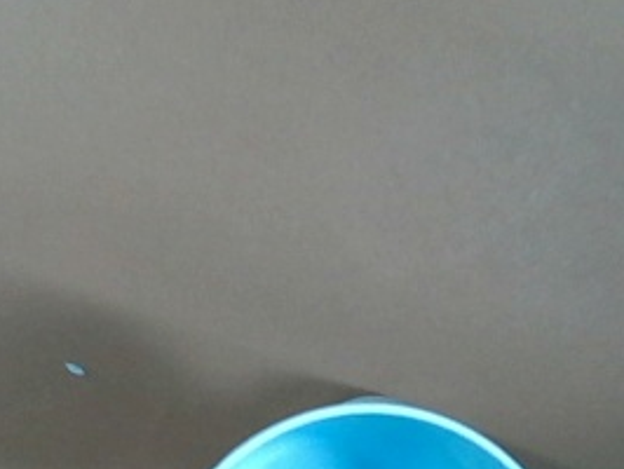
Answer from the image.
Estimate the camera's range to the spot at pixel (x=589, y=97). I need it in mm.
Roughly 364 millimetres.

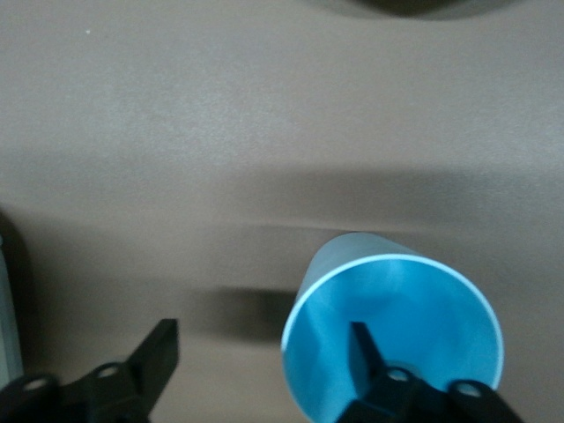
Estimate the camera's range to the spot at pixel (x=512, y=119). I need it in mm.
Roughly 180 millimetres.

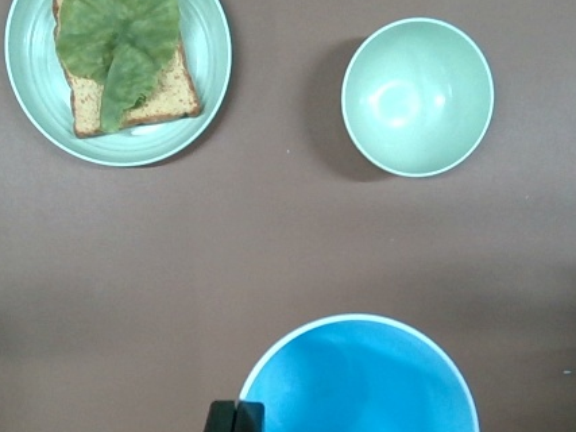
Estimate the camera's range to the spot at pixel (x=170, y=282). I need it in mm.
Roughly 508 millimetres.

